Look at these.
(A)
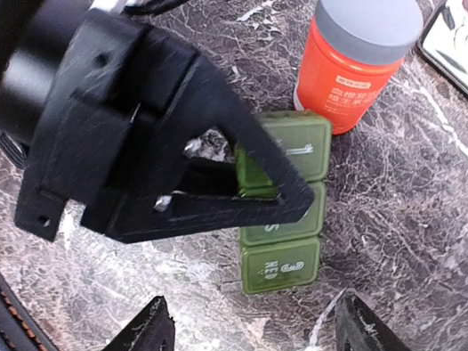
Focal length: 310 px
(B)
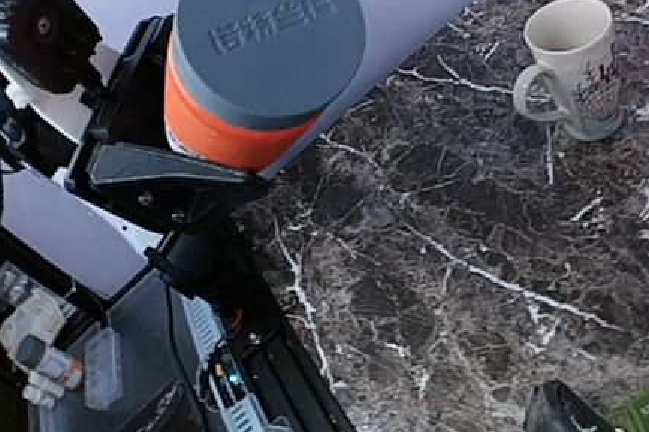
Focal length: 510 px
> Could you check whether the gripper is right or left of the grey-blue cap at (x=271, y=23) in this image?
Right
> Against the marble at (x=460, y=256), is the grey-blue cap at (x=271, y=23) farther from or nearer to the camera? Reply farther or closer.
Closer
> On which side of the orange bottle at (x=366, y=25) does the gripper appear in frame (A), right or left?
Left
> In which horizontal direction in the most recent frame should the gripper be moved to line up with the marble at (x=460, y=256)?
Right
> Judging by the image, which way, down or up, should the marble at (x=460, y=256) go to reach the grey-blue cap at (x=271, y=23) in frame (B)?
Up
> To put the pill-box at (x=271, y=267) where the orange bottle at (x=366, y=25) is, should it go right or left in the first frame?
Right
